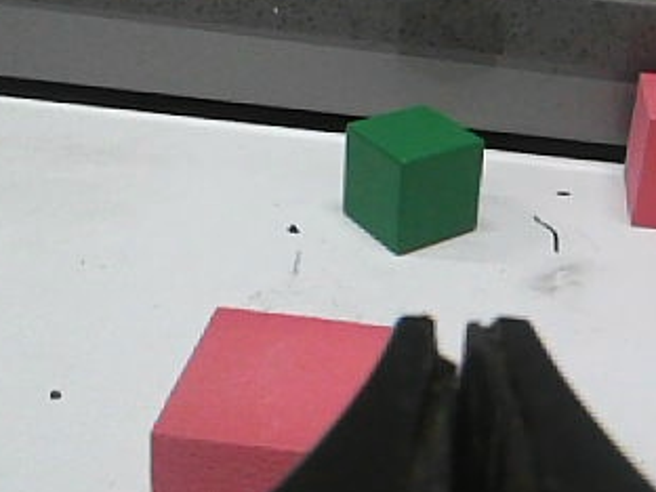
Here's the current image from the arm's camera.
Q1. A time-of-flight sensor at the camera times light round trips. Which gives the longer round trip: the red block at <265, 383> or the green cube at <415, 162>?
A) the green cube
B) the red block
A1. A

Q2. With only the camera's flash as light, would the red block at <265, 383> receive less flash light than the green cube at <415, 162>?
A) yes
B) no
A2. B

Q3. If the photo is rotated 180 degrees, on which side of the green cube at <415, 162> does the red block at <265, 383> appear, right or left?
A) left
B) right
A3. B

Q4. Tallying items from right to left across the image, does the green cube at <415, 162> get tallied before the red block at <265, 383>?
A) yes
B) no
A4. A

